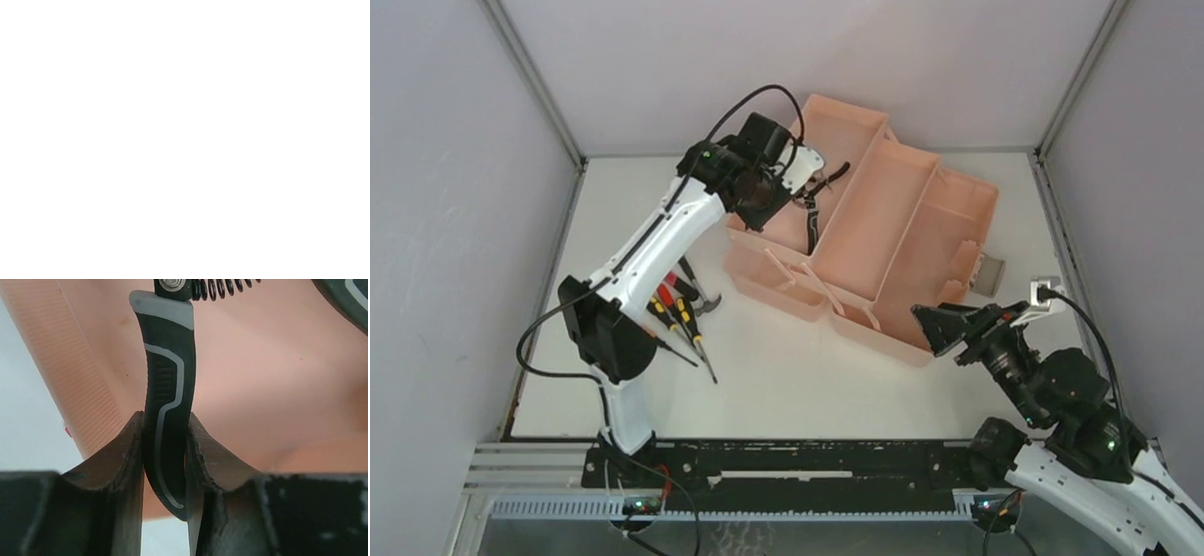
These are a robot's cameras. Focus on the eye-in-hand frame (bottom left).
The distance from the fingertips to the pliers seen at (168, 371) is 5.2 cm.
